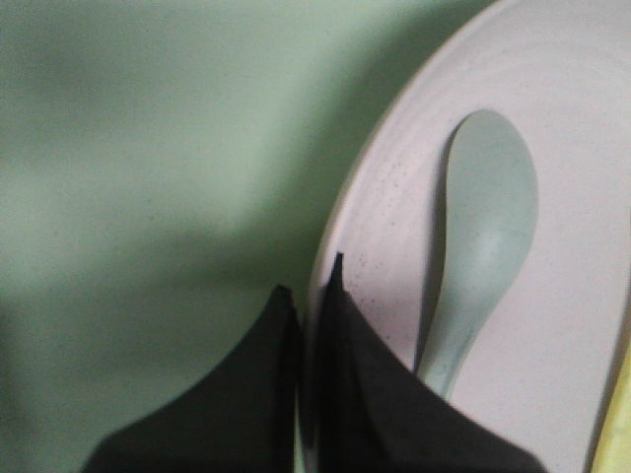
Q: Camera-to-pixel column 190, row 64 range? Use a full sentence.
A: Along the camera's viewing axis, pixel column 190, row 64 is 13.9 cm out.
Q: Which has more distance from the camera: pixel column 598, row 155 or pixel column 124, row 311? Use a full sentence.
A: Comparing pixel column 598, row 155 and pixel column 124, row 311, the more distant object is pixel column 598, row 155.
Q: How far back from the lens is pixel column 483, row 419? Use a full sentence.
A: Pixel column 483, row 419 has a depth from the camera of 18.0 cm.
